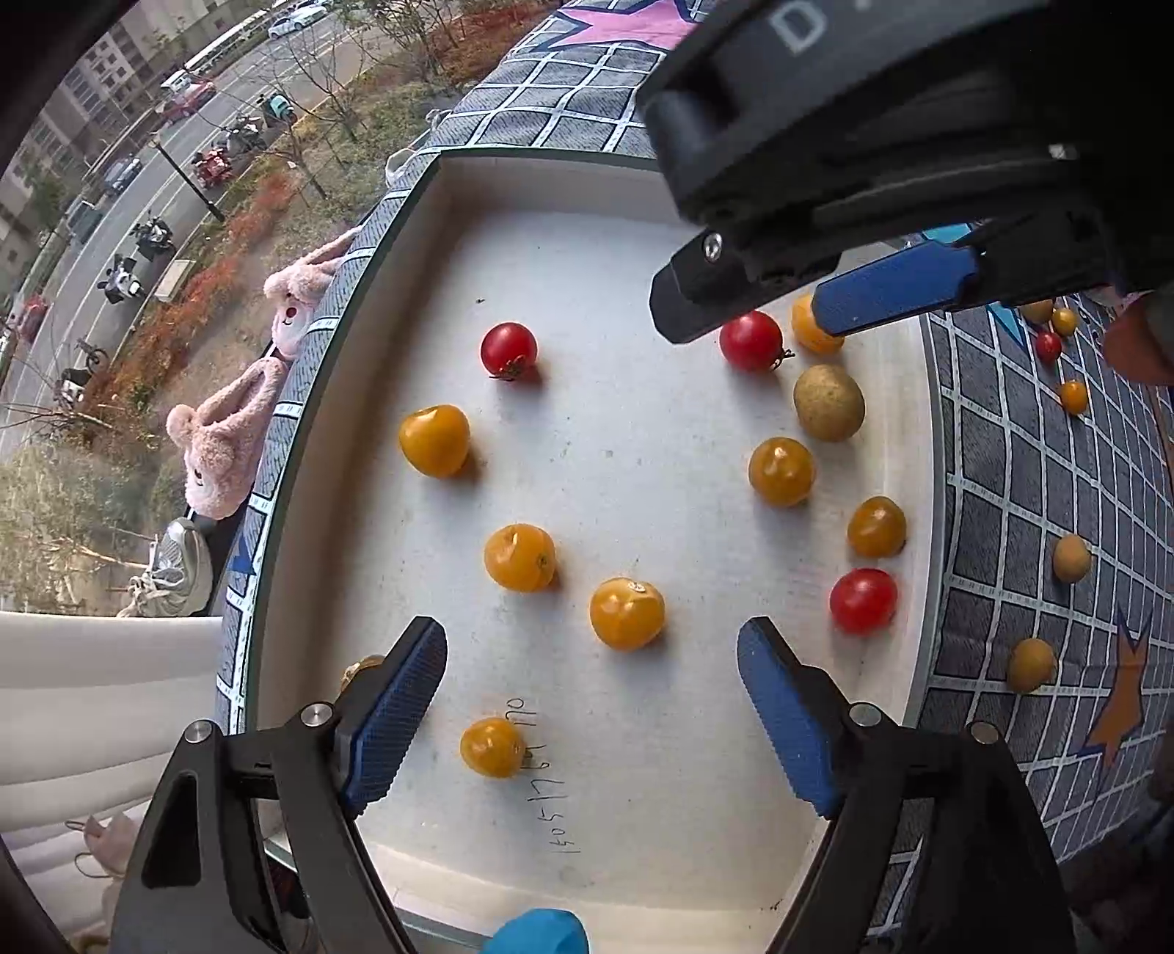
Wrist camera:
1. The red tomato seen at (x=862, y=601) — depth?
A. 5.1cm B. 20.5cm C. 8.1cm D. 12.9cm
D.
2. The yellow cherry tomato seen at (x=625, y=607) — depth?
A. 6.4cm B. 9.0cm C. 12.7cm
C.
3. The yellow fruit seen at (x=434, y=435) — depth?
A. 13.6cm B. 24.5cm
A.
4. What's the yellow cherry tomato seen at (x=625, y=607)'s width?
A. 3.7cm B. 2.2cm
B.
